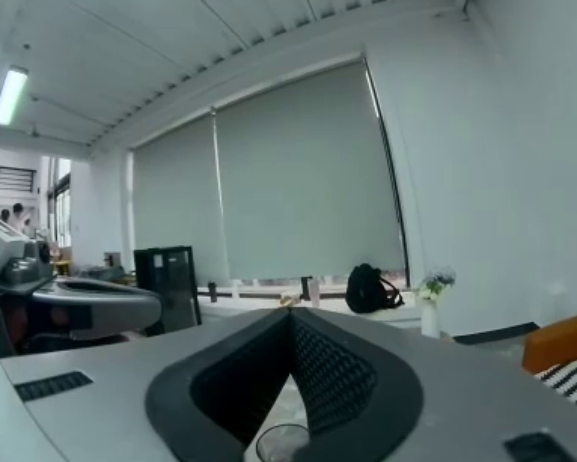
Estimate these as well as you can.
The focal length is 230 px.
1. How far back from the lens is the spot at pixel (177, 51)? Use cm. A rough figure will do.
Around 166 cm
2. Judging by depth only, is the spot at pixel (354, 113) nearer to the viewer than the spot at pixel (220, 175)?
Yes
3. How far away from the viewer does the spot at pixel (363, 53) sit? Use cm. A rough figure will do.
Around 158 cm
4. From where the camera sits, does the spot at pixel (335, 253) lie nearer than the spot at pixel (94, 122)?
Yes
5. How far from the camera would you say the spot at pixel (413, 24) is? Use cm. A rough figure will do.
Around 129 cm
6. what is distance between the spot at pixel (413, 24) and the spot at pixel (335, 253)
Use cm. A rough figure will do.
Around 212 cm
